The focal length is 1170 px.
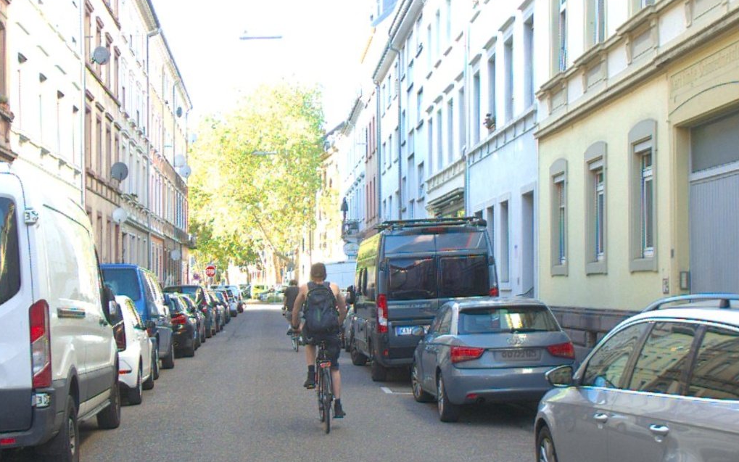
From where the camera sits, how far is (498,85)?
2994cm

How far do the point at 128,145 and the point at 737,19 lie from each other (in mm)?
39035

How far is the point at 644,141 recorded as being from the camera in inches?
729

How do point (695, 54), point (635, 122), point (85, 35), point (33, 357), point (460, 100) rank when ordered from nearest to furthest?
point (33, 357) → point (695, 54) → point (635, 122) → point (460, 100) → point (85, 35)

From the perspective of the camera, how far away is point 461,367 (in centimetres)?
1381

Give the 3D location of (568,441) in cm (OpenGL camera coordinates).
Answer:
(135, -136, -800)

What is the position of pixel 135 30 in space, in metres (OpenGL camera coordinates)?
(-10.73, 8.75, -53.43)

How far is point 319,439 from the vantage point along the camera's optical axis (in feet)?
39.2

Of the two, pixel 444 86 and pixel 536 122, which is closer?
pixel 536 122

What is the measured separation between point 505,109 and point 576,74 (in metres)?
6.75

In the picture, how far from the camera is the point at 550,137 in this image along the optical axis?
24.5 m

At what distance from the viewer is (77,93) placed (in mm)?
37063

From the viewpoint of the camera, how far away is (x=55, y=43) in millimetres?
33429

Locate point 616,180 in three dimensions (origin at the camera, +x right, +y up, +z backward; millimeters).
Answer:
(4118, 783, -19821)

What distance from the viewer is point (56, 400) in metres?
8.66

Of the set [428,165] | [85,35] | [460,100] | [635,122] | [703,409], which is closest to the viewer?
[703,409]

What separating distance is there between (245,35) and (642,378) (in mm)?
30957

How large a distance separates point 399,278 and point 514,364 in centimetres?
546

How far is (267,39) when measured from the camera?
3623 centimetres

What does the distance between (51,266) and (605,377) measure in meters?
4.27

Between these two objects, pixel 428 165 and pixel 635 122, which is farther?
pixel 428 165

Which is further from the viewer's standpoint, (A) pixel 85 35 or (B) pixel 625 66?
(A) pixel 85 35

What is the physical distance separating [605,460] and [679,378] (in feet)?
3.45
